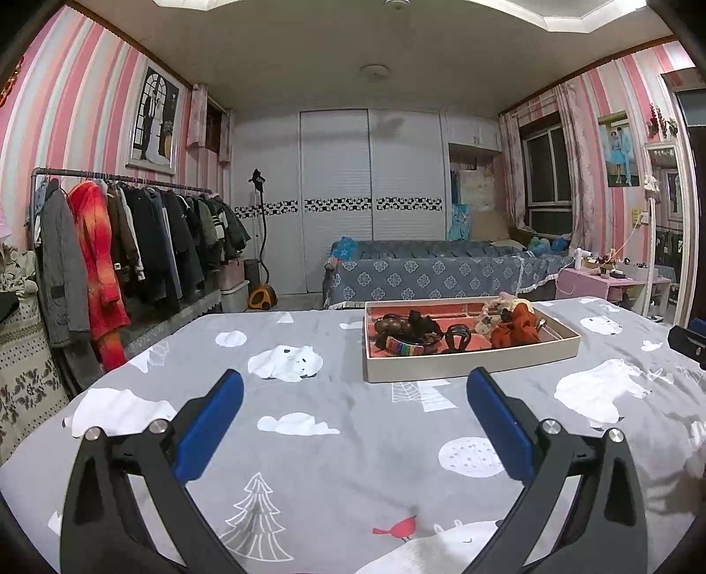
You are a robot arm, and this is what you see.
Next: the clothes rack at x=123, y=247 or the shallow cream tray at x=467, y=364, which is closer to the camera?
The shallow cream tray
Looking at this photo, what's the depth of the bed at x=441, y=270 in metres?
1.61 m
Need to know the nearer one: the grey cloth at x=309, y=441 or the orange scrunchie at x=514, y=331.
The grey cloth
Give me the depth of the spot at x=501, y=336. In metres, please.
0.37 m
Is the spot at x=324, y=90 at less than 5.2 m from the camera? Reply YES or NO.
YES
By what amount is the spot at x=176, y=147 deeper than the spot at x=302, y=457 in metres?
1.81 m
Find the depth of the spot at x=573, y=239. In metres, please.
1.96 m
